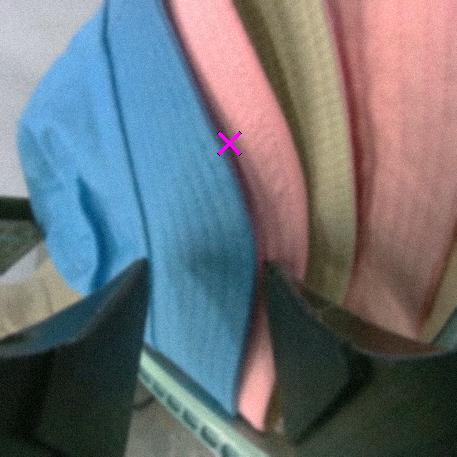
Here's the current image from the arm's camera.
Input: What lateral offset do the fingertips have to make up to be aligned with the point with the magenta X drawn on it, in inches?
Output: 0.3 inches to the right.
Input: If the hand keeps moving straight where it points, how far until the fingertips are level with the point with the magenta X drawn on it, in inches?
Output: 1.0 inches.
